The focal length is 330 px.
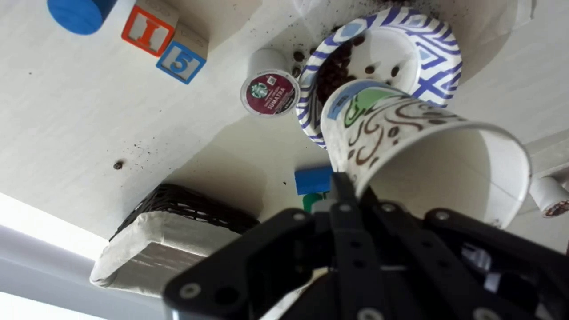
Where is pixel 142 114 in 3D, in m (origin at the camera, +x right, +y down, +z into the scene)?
(-0.141, -0.045, 0.320)

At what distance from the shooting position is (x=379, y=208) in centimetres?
12.9

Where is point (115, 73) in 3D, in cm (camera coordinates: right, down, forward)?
(-15.0, -7.7, 28.5)

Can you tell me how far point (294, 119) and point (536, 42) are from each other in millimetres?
242

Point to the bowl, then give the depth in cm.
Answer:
(438, 58), 28.2 cm

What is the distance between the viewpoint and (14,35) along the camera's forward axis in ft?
0.833

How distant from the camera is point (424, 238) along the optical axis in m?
0.101

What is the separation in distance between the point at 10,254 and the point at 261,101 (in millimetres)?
467

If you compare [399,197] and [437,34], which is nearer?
[399,197]

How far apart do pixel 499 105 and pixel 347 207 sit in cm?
32.5

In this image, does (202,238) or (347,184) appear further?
(202,238)

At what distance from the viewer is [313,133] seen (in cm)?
30.6

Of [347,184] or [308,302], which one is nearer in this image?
[308,302]

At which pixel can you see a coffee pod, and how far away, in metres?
[272,90], 0.264 metres

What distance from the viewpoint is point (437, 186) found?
0.659 ft

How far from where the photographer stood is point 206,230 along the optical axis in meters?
0.376

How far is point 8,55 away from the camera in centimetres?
26.4

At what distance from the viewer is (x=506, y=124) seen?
386 mm

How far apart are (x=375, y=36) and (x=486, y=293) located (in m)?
0.248
